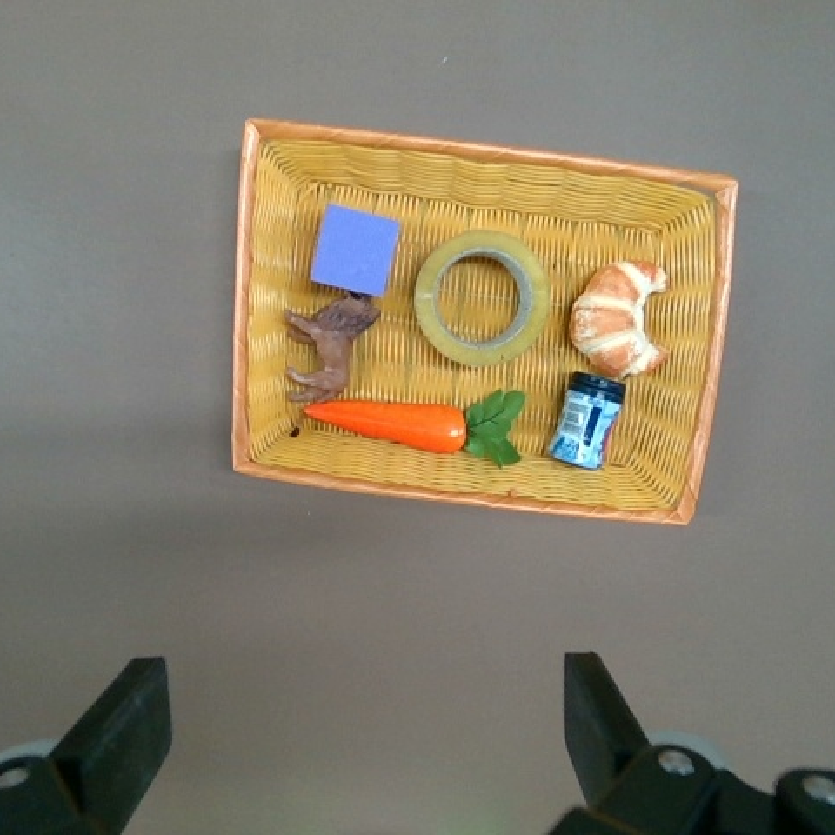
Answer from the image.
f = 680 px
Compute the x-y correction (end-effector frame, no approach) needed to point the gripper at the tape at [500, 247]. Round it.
right 9 cm, then up 15 cm
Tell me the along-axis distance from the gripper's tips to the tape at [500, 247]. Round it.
40 cm
